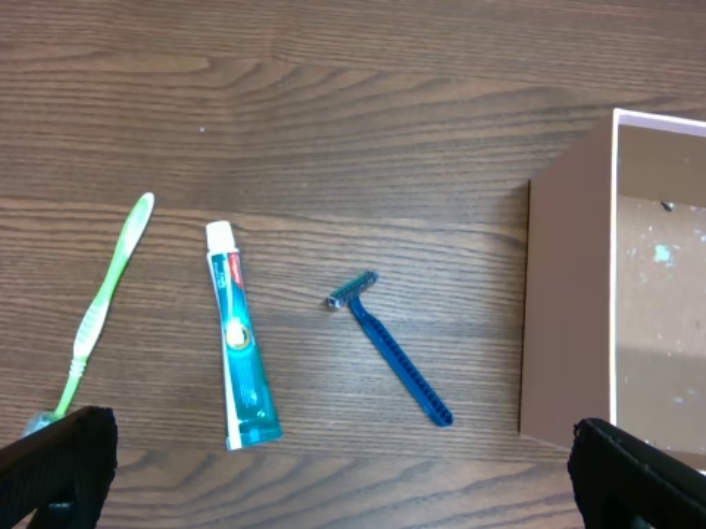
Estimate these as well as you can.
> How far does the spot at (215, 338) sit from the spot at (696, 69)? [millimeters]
About 437 millimeters.
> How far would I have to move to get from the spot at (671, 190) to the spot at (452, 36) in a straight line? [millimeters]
About 200 millimeters.
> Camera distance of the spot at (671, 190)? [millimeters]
About 342 millimeters.
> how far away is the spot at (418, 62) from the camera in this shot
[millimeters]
About 375 millimeters.
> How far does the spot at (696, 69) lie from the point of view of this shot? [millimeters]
About 397 millimeters.
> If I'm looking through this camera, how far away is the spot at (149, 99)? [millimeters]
About 348 millimeters.
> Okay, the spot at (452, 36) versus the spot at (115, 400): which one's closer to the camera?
The spot at (115, 400).
